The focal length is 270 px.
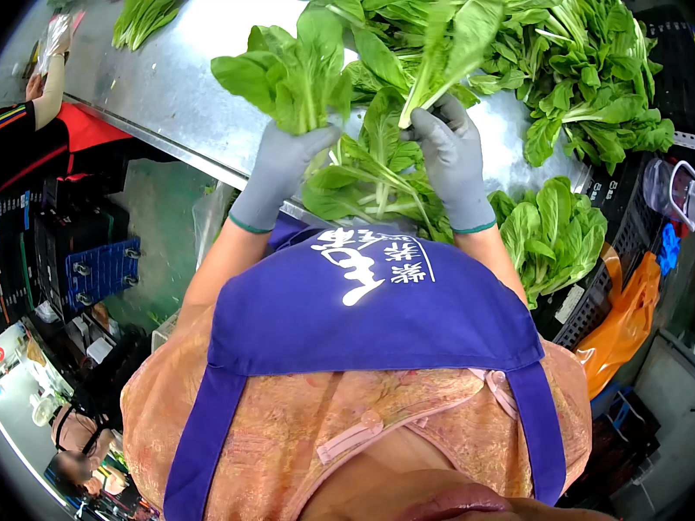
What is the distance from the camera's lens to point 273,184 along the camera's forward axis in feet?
0.90

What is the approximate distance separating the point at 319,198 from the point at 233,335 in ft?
1.03

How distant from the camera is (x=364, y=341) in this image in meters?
0.17

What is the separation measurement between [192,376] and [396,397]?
0.452ft

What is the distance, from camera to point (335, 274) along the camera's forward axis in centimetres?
22.7

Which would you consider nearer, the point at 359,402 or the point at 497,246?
the point at 359,402

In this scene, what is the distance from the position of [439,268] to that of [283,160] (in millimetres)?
194

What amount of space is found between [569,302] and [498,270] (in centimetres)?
23.2

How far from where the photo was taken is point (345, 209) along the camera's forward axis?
0.45m

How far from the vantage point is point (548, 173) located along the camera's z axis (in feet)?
1.34

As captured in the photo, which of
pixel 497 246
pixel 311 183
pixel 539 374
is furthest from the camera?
pixel 311 183

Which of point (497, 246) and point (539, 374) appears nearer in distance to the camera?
point (539, 374)

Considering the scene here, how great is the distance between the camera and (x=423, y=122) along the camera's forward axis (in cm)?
23.7

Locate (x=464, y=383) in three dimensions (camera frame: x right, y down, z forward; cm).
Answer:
(7.6, 8.1, 14.9)

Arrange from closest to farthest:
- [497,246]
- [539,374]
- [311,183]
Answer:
[539,374] → [497,246] → [311,183]

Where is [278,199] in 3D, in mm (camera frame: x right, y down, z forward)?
(-80, -71, 299)

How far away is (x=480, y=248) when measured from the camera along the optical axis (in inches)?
11.74

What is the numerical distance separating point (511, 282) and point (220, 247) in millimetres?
382

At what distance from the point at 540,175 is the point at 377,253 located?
1.392 feet

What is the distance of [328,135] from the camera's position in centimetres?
28.2

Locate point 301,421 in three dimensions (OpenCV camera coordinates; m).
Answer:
(-0.028, 0.096, 0.137)

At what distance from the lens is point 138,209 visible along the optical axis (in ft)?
4.43

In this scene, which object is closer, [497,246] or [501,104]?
[497,246]
